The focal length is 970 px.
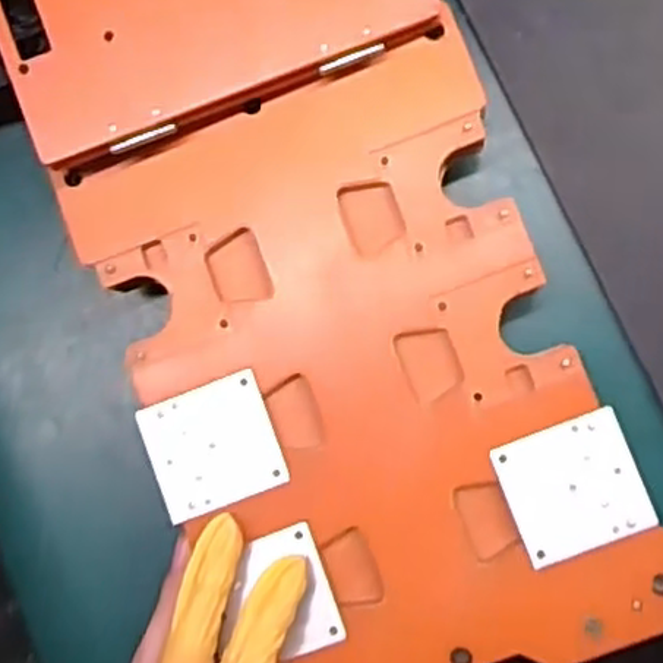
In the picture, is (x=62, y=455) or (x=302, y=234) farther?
(x=62, y=455)

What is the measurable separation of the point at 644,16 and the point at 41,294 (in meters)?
0.280

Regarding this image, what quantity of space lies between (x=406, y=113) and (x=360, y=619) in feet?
0.625

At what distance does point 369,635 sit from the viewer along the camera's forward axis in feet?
1.186

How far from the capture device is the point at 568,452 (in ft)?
1.164

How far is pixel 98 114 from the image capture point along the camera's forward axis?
361 millimetres

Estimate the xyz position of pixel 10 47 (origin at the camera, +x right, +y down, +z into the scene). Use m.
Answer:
(-0.121, -0.107, 0.363)

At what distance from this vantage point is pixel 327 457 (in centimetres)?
36.7

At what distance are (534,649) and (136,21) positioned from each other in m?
0.272

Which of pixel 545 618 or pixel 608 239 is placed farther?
pixel 608 239

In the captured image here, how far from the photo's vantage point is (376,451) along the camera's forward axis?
36.6 cm

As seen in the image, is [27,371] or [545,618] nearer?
[545,618]

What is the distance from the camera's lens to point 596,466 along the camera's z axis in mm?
354

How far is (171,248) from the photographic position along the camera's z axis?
0.378 m

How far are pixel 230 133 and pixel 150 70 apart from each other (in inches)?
1.53

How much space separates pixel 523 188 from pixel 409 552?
0.154 metres

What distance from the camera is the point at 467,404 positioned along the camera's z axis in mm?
362

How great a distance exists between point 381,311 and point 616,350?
10.0 cm

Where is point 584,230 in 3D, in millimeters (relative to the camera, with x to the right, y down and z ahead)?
(103, -41, 392)

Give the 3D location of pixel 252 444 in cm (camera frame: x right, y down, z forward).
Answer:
(-3.0, 4.2, 37.0)

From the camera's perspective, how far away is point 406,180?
1.212 ft
